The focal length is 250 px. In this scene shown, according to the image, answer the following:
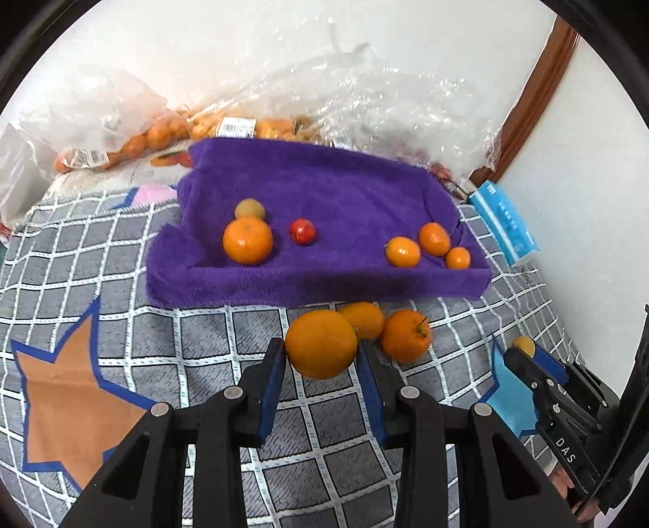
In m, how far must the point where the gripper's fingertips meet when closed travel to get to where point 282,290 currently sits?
0.064

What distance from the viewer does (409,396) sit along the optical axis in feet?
0.242

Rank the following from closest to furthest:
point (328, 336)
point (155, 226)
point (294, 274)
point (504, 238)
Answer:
point (328, 336)
point (294, 274)
point (155, 226)
point (504, 238)

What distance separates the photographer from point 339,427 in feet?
0.507

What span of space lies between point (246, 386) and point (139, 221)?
218 millimetres

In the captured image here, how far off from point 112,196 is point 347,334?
297 millimetres

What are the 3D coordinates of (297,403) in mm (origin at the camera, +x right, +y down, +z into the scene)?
(-15, 84, 159)

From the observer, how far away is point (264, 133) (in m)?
0.298

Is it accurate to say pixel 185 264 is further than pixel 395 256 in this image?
No

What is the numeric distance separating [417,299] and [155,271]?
0.235 m

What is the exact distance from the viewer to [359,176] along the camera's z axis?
0.332 meters

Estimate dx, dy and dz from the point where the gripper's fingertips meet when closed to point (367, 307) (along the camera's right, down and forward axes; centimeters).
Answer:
(3.6, -1.6, 5.7)

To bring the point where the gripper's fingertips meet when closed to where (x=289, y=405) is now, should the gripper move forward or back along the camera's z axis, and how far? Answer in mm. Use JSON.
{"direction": "forward", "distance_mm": 26}

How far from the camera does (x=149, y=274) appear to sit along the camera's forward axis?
5.91 inches

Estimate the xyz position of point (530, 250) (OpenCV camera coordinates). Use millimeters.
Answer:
(347, -52, 301)

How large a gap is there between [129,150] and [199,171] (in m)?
0.166

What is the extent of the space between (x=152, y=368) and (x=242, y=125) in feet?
1.043

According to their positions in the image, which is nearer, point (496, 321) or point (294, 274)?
point (294, 274)

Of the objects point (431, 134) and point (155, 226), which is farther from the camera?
point (431, 134)

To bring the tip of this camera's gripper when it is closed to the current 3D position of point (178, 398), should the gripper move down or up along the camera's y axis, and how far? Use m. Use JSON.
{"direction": "down", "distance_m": 0.041}

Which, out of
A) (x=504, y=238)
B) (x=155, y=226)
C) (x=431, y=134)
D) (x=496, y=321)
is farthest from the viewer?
(x=504, y=238)

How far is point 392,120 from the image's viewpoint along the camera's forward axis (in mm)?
299

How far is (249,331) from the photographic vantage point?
178mm

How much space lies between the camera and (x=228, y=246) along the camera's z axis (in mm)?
186

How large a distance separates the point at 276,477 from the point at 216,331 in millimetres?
111

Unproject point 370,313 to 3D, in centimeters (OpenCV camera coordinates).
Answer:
(3.8, 2.4, 18.4)

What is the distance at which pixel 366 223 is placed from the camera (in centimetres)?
27.8
